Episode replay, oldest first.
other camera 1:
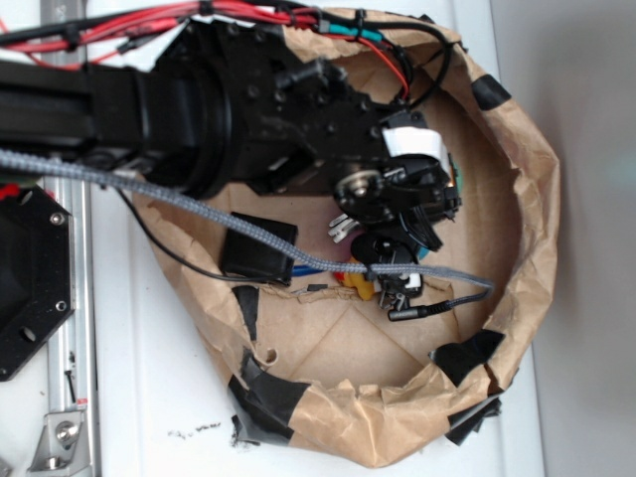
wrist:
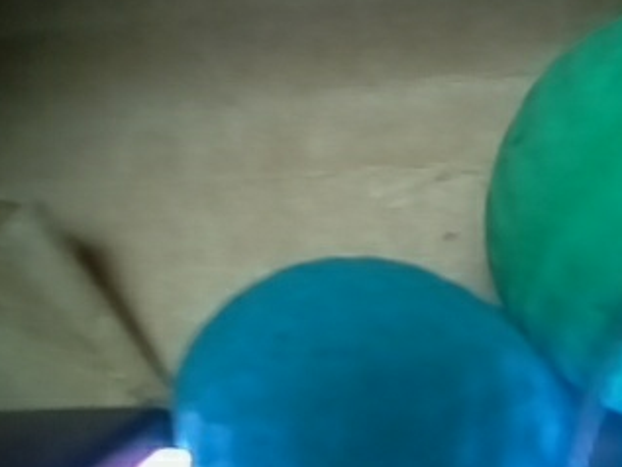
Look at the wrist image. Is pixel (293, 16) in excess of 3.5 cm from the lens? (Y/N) Y
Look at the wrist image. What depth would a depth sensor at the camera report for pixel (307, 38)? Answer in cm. 8.4
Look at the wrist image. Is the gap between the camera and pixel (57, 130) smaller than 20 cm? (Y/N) Y
